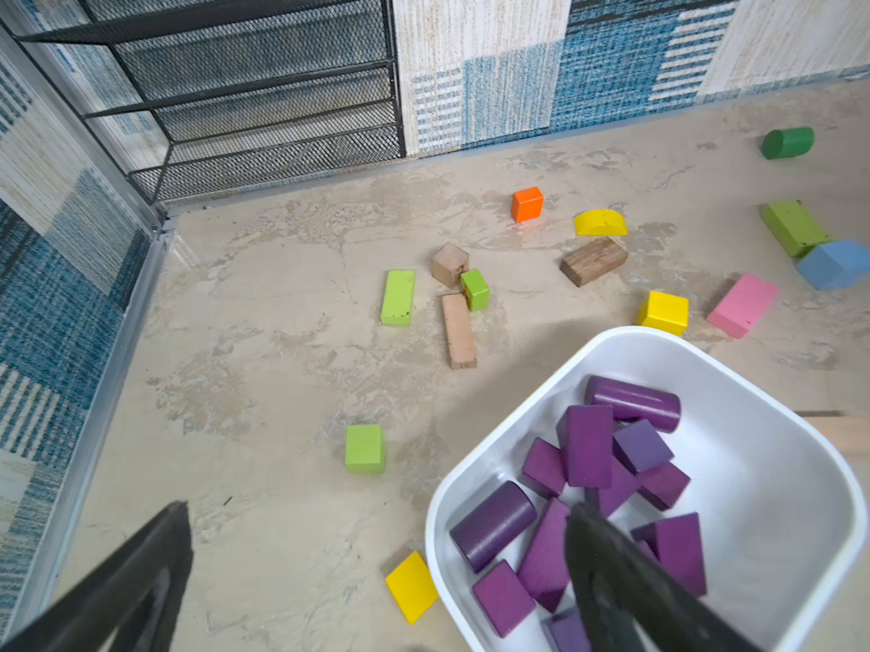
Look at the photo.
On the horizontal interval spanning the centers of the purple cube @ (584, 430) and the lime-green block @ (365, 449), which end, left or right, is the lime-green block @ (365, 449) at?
Left
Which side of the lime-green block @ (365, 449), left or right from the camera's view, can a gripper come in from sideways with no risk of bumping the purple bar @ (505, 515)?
Left
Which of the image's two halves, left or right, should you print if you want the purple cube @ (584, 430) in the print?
Right
